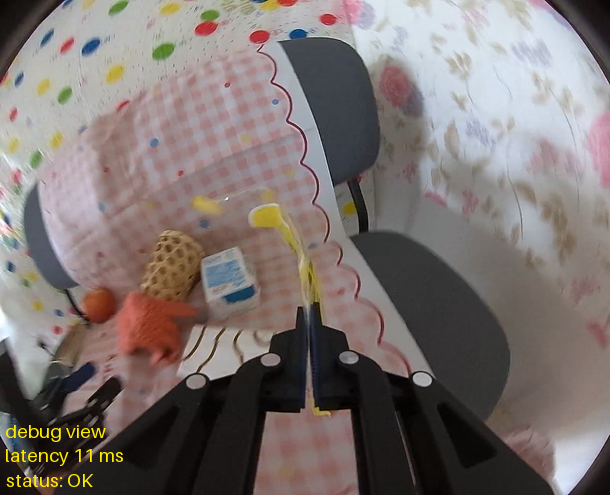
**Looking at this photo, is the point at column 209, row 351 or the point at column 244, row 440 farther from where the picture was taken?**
point at column 209, row 351

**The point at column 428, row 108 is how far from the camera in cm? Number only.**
36.9

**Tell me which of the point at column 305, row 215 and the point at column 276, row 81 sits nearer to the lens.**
point at column 276, row 81

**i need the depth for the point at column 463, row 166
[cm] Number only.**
36.3

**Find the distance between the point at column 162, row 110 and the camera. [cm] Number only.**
26.6

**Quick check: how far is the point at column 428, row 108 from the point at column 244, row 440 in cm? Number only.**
55.4

